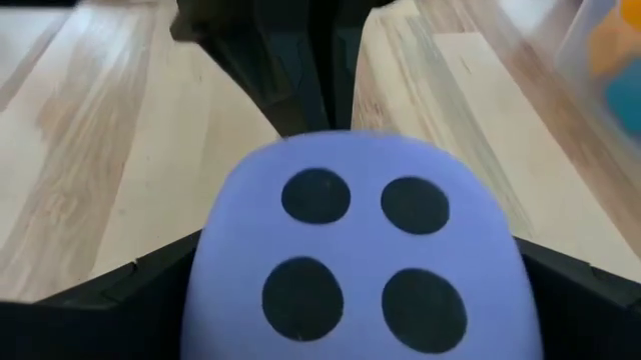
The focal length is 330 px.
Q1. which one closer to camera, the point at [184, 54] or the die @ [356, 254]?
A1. The die @ [356, 254]

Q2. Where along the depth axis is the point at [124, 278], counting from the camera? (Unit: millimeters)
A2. Roughly 67 mm

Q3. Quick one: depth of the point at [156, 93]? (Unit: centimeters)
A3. Roughly 22.5 cm

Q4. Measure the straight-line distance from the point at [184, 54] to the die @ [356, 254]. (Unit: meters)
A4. Roughly 0.243 m

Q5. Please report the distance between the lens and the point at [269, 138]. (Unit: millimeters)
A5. Roughly 202 mm

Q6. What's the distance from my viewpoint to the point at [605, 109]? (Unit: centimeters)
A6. Roughly 21.8 cm

